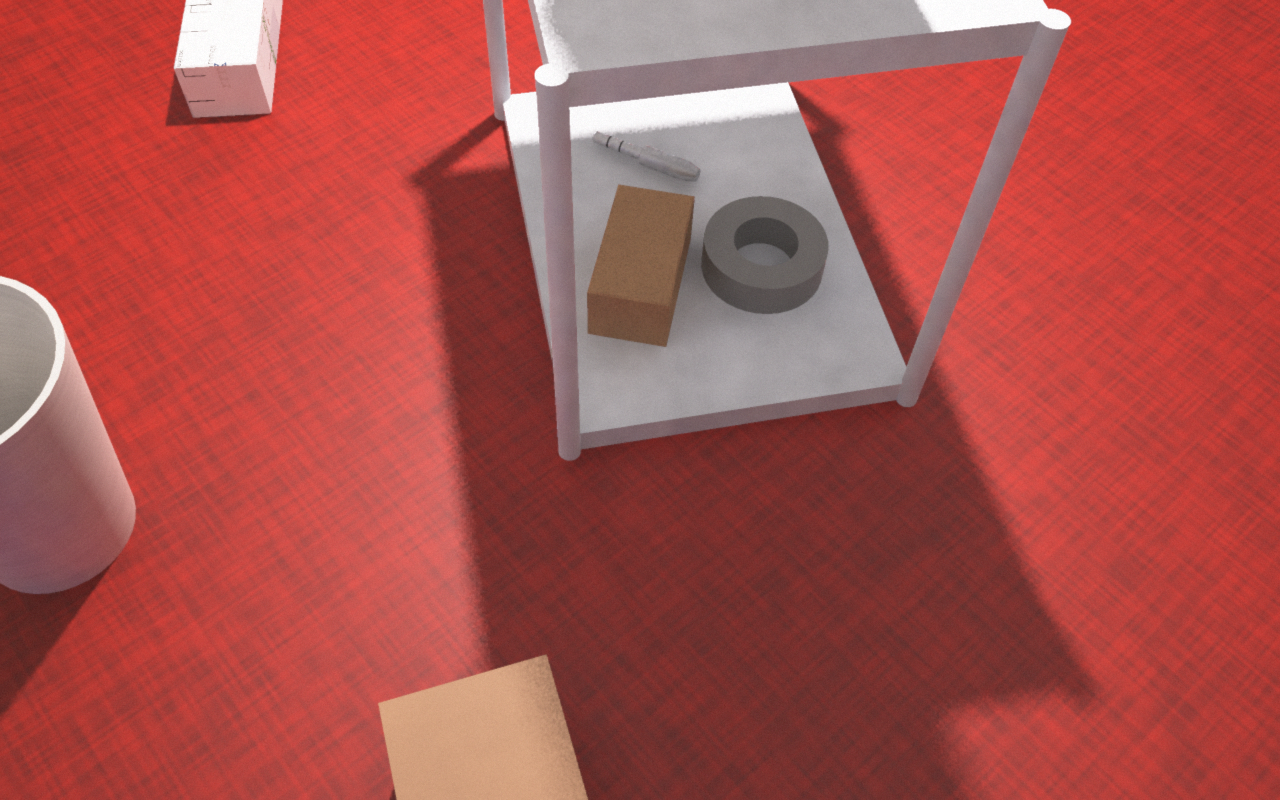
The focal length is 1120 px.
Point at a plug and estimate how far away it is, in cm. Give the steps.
Pixel: (651, 157)
Edges: (593, 136), (699, 175)
Size in the image = sqrt((699 - 593)^2 + (175 - 136)^2) = 113 px
Actual size: about 6.3 cm
Depth = focal length * actual size / size in the image = 1120 * 6.3 / 113 = 62.4 cm
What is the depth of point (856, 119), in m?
0.650
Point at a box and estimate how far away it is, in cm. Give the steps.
Pixel: (640, 265)
Edges: (622, 339), (656, 190)
Size in the image = sqrt((656 - 622)^2 + (339 - 190)^2) = 153 px
Actual size: about 7.7 cm
Depth = focal length * actual size / size in the image = 1120 * 7.7 / 153 = 56.4 cm
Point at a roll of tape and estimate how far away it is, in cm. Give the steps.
Pixel: (758, 279)
Edges: (703, 242), (824, 267)
Size in the image = sqrt((824 - 703)^2 + (267 - 242)^2) = 124 px
Actual size: about 6.0 cm
Depth = focal length * actual size / size in the image = 1120 * 6.0 / 124 = 54.2 cm
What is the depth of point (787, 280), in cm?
53.5
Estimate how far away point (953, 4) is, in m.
0.364
